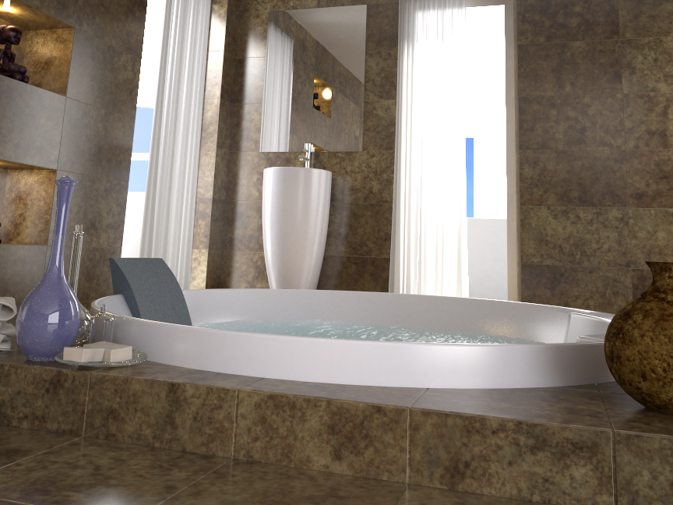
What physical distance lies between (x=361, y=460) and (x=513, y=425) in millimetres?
276

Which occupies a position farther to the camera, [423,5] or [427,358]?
[423,5]

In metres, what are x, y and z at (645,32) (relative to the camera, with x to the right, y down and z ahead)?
(1.96, -1.37, 4.08)

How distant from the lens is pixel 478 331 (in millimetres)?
2934

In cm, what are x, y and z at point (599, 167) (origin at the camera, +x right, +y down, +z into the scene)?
(164, -52, 417)

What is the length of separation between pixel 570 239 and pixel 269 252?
6.16 feet

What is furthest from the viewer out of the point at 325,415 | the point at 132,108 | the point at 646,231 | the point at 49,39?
the point at 646,231

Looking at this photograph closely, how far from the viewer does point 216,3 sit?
475cm

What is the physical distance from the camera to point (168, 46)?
156 inches

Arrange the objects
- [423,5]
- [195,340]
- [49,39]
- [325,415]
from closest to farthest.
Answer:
[325,415] < [195,340] < [49,39] < [423,5]

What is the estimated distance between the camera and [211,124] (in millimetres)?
4746

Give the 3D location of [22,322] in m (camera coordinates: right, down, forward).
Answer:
(-0.69, 0.15, 1.54)

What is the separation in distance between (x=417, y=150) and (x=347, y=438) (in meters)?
3.35

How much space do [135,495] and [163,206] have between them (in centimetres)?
304

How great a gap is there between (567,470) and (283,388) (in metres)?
0.52

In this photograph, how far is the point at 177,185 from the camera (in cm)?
420

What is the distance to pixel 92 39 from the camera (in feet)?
11.0

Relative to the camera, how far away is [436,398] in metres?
1.36

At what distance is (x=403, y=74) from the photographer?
4.51 metres

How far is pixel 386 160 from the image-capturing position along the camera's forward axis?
4.57 m

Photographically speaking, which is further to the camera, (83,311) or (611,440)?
(83,311)

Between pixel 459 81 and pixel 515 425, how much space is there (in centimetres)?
350

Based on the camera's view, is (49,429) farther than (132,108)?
No
